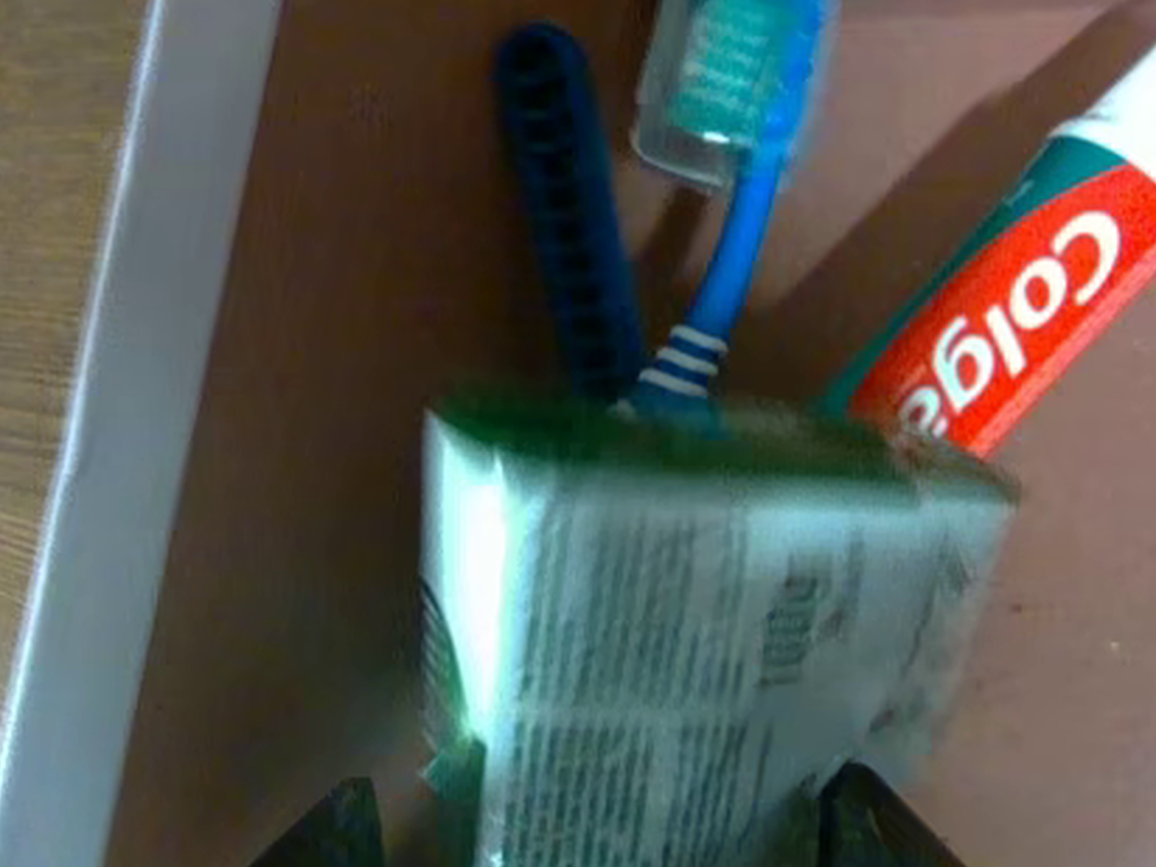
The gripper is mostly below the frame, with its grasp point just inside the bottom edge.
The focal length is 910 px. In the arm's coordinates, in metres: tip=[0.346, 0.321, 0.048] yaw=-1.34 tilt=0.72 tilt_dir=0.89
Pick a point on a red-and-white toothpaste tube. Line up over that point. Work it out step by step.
Red-and-white toothpaste tube: at (1098, 214)
Where the gripper would land: (562, 829)
Offset right in the picture ≈ 0.053 m
Offset up in the picture ≈ 0.070 m
Picture right, in the arm's axes = (cos(yaw), sin(yaw)) = (cos(-1.34), sin(-1.34)) = (0.229, -0.973)
Picture up, in the arm's axes = (-sin(yaw), cos(yaw)) = (0.973, 0.229)
Move = offset right · picture right + offset up · picture up = 0.053 · (0.229, -0.973) + 0.070 · (0.973, 0.229) = (0.080, -0.036) m
Target = tip + move = (0.346, 0.321) + (0.080, -0.036) = (0.426, 0.285) m
Distance to move = √(0.080² + (-0.036)²) = 0.088 m
Lined up already (within 0.02 m)? 0.088 ≥ 0.02, so no
